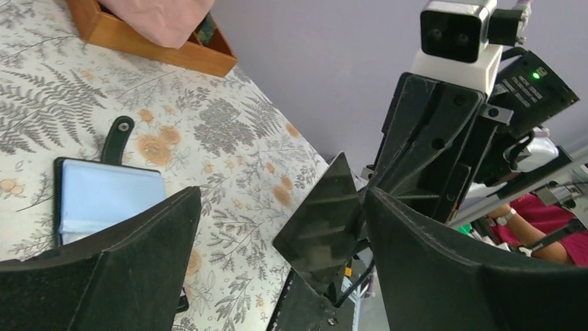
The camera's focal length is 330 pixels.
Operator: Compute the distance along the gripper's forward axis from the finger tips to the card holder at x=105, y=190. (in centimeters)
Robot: Roughly 8.7 cm ahead of the tips.
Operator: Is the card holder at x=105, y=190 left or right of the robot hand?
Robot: Left, as far as I can tell.
